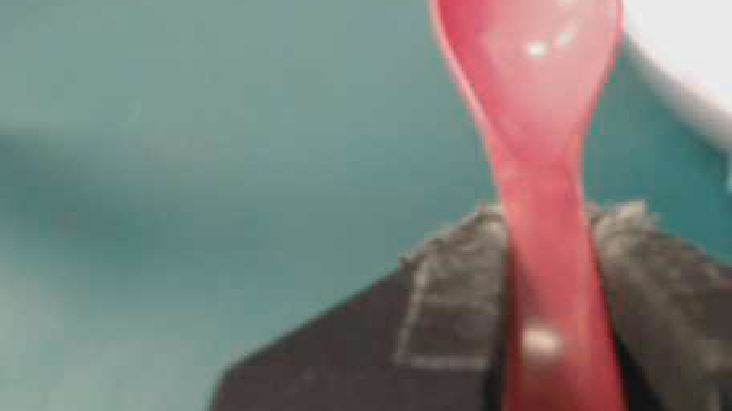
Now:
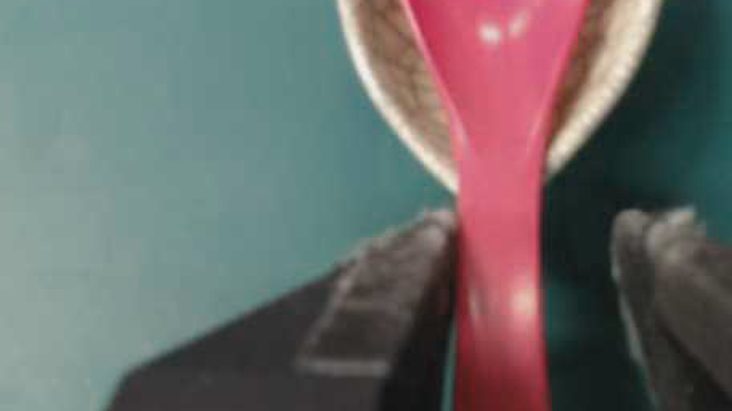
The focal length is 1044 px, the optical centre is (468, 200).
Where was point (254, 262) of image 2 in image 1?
out of view
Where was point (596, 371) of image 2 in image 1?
out of view
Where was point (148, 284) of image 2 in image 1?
out of view
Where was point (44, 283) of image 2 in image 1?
out of view
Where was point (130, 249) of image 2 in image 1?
out of view
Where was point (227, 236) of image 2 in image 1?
out of view
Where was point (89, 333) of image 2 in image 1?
out of view
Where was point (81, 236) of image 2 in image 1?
out of view
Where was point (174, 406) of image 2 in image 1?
on the gripper
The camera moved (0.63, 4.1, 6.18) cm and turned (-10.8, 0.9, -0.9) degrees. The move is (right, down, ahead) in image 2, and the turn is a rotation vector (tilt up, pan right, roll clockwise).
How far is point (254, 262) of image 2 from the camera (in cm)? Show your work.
Match in image 1: out of view, so can't triangulate
Estimated depth: about 20.1 cm
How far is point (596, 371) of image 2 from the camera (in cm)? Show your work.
Match in image 1: out of view, so can't triangulate
Estimated depth: about 18.9 cm
